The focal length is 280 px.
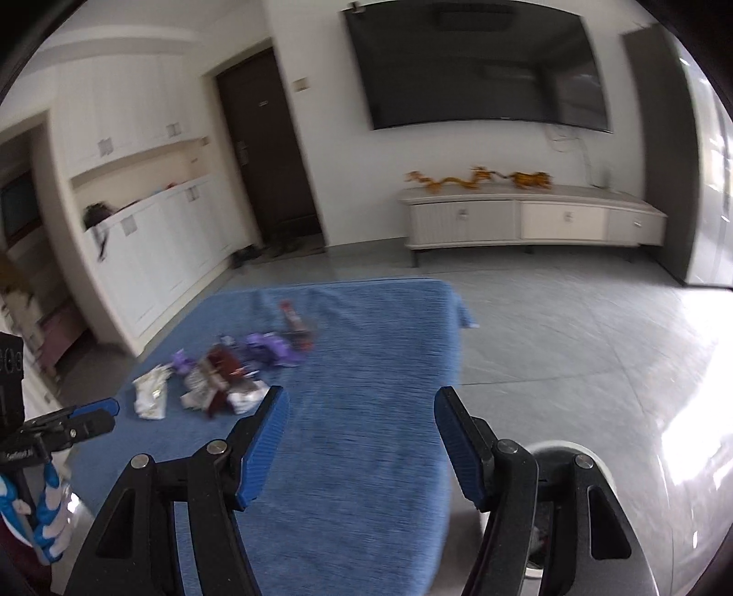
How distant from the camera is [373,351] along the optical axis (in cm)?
38.1

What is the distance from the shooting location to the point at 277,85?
5.664 ft

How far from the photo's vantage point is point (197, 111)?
5.624 feet

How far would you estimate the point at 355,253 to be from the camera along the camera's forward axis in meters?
1.909

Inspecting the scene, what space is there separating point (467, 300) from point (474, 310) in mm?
84

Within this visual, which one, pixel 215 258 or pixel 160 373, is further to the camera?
pixel 215 258

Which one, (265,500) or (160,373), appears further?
(160,373)

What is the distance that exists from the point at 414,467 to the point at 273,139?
2.651m

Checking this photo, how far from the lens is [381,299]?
48.0 centimetres

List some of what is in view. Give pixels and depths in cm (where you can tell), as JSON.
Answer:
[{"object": "thin red strip", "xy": [293, 318], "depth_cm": 44.4}, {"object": "white-rimmed bin", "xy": [554, 456]}]

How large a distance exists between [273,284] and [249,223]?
111.1 centimetres

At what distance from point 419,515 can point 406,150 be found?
1688mm

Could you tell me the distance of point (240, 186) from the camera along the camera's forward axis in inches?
92.13

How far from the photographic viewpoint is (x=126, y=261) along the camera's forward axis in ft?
4.472

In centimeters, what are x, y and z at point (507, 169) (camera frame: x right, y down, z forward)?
(85.5, -87.7, 132.9)

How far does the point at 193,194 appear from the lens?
192.8 cm

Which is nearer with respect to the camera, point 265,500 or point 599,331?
point 265,500

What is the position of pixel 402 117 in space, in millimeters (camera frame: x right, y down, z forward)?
(226, -1122, 1272)
